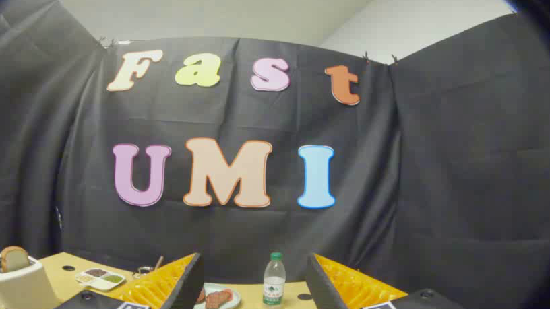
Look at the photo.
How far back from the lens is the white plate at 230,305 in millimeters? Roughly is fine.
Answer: ~469 mm
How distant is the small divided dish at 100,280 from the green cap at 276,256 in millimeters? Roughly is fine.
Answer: ~589 mm
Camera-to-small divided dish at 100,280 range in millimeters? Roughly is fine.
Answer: ~419 mm
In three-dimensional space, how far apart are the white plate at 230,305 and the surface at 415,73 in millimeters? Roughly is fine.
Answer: ~1324 mm
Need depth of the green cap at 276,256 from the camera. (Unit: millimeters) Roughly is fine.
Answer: ~520 mm
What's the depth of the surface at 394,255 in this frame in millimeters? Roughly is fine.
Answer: ~848 mm
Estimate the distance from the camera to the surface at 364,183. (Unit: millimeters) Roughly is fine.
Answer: ~900 mm
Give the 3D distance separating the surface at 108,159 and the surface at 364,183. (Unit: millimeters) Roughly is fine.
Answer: ~1151 mm
